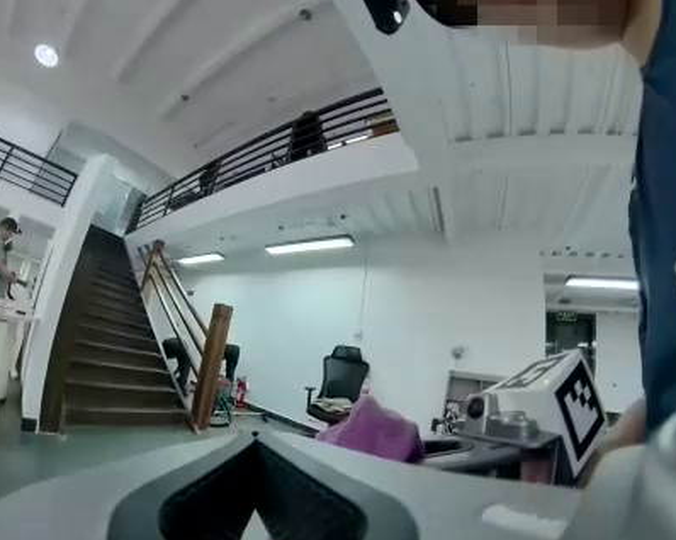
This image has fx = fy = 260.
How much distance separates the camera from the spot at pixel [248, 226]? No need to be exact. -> Estimated at 3.1 m.
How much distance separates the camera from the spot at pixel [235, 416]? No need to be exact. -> Estimated at 2.7 m.
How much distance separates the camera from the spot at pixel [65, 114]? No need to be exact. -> Estimated at 3.3 m.
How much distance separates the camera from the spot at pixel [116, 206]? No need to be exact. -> Estimated at 5.2 m.
